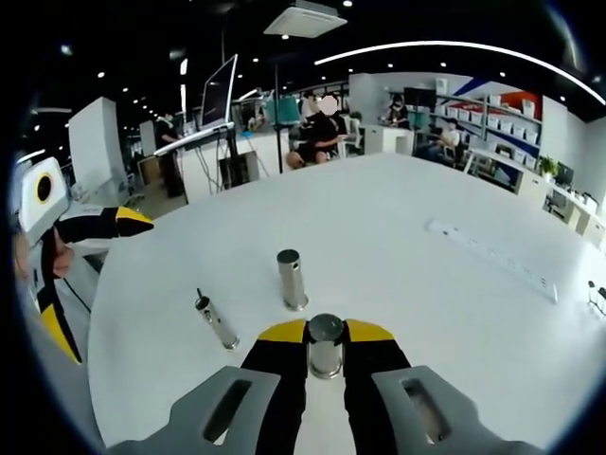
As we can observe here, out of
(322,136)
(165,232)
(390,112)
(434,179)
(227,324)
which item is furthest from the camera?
(390,112)

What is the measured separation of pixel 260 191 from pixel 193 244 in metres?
0.230

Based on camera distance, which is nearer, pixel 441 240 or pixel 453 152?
pixel 441 240

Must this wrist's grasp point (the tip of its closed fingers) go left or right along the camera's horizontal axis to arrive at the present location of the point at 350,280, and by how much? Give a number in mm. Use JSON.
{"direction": "right", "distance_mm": 37}

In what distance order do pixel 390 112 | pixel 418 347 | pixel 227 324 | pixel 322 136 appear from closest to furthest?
pixel 418 347, pixel 227 324, pixel 322 136, pixel 390 112

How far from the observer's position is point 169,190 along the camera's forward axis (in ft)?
8.816

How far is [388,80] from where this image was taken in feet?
13.204

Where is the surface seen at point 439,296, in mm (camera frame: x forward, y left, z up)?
(189, -142, -75)

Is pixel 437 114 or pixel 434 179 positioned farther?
pixel 437 114

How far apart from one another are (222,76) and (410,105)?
373.1cm

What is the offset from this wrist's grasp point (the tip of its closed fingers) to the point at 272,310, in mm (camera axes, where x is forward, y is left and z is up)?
(66, 48, -20)

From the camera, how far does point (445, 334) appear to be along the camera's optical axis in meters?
0.148

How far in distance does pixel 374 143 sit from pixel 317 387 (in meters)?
3.443

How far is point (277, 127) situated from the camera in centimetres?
154.0

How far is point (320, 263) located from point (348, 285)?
5.1 centimetres

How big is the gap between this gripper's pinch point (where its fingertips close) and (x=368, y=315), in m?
0.078

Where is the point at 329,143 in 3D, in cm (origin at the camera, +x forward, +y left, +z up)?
(206.6, -15.1, 96.4)

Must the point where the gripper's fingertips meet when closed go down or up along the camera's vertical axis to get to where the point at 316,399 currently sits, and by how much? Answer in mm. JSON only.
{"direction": "down", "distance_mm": 67}

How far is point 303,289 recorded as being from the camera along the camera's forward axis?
18.6 centimetres

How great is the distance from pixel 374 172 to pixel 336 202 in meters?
0.260

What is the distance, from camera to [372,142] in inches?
119.67

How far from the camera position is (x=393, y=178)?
21.20 inches

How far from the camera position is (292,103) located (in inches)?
57.70

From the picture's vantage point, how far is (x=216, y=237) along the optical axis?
30.8 cm

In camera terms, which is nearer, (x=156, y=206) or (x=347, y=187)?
(x=347, y=187)

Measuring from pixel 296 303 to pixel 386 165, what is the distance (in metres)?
0.637

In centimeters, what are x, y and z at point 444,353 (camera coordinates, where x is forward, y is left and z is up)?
(13.1, -11.9, -11.3)
